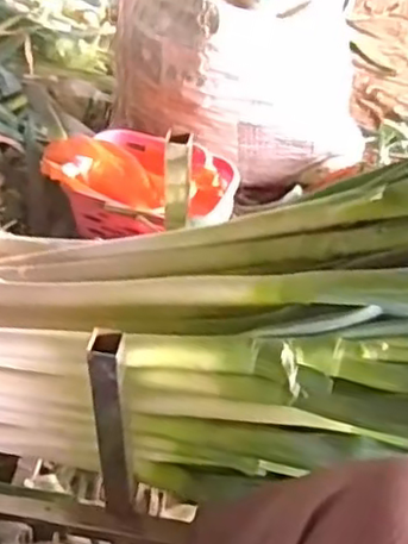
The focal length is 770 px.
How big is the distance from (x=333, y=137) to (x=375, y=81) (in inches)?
17.97

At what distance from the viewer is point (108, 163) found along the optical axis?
1261mm

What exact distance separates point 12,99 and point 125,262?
801mm

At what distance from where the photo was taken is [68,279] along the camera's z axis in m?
0.776

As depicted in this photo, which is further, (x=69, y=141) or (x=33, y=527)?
(x=69, y=141)

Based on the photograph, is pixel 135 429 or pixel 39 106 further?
pixel 39 106

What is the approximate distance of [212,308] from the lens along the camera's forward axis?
685 mm

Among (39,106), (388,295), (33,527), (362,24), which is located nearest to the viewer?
(388,295)

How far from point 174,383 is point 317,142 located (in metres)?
0.833

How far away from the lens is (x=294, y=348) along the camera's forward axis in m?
0.607

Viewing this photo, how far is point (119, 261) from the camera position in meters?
0.773

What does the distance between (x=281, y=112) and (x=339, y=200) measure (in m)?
0.680

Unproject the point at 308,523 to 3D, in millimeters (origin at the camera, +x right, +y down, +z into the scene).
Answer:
(68, 163, 507)

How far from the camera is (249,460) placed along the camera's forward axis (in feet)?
2.328

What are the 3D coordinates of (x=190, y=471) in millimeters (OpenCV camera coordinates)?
(-12, 191, 746)

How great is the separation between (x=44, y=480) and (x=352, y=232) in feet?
1.752

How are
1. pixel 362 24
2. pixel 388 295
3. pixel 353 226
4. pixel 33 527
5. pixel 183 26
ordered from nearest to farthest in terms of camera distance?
pixel 388 295
pixel 353 226
pixel 33 527
pixel 183 26
pixel 362 24

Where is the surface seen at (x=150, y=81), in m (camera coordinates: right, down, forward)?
(-0.091, -0.325, 1.314)

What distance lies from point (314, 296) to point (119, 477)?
9.84 inches

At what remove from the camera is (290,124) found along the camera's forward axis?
1.357 m

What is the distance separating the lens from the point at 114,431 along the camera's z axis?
653 millimetres

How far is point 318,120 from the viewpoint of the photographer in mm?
1440
